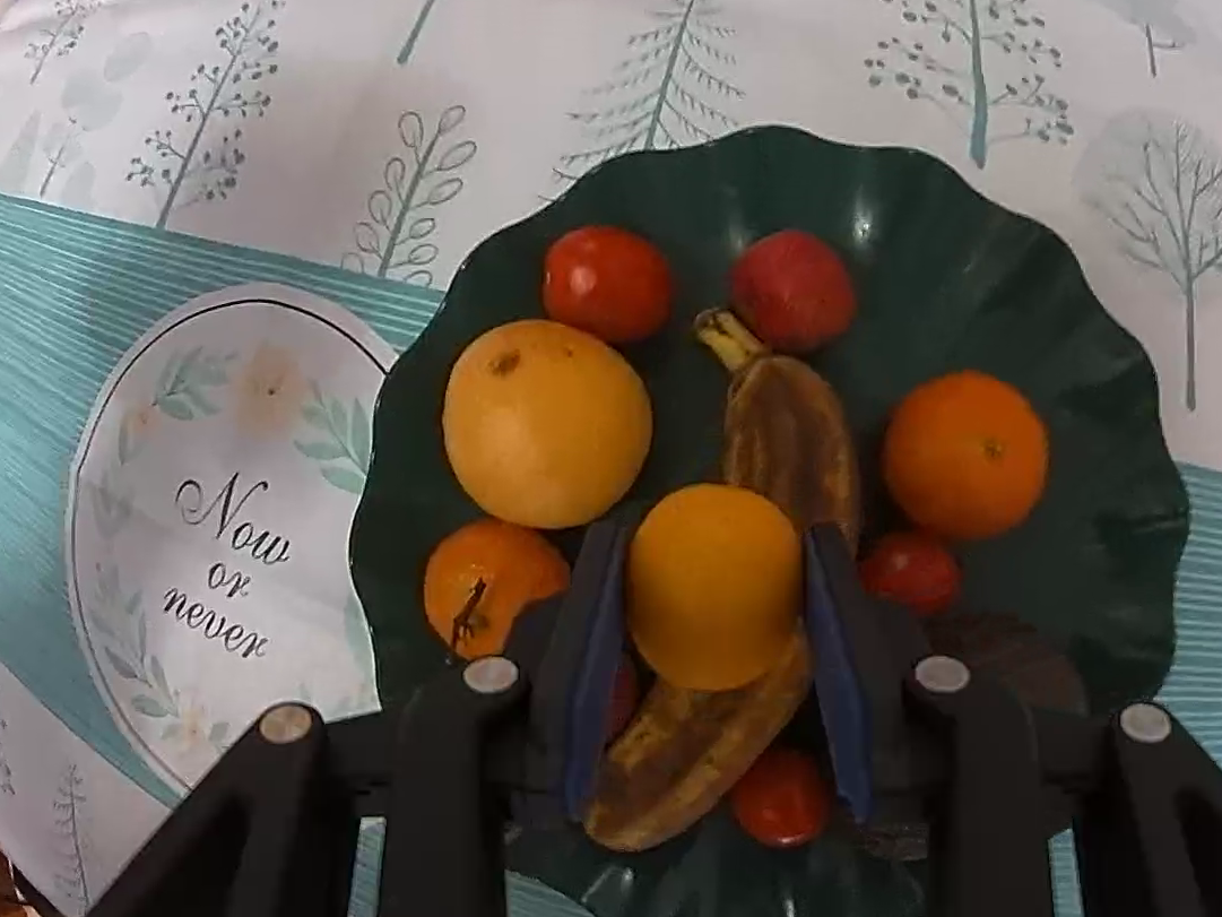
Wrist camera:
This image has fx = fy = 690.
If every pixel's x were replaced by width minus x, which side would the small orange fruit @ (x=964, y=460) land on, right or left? left
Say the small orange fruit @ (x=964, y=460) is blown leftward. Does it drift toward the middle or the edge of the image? the middle
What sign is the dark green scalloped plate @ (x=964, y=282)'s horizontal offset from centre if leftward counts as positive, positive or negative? negative
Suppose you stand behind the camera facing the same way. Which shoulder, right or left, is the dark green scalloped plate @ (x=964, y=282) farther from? left
